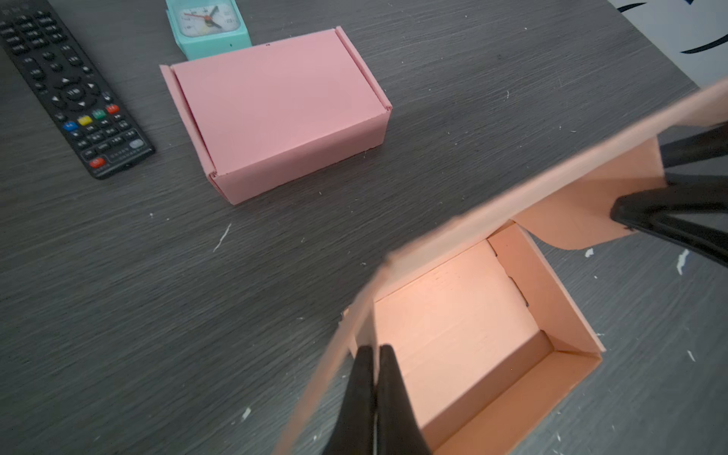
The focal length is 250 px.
Question: Measure longest side of the box located at [284, 106].
Answer: approx. 153 mm

Question: Please compare the box located at [284, 106] and the little clock located at [208, 25] and say which is nearer to the camera.
Answer: the box

